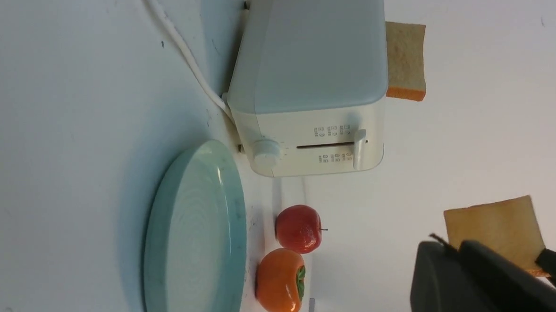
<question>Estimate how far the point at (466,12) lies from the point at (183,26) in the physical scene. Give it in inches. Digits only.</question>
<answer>22.3</answer>
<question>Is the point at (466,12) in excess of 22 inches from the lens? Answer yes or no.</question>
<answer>Yes.</answer>
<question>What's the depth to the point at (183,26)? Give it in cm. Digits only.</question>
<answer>31.9</answer>
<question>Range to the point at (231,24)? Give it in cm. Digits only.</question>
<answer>44.1</answer>
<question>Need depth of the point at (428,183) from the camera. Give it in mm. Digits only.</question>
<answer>870</answer>
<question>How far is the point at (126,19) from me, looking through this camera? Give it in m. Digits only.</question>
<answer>0.242</answer>
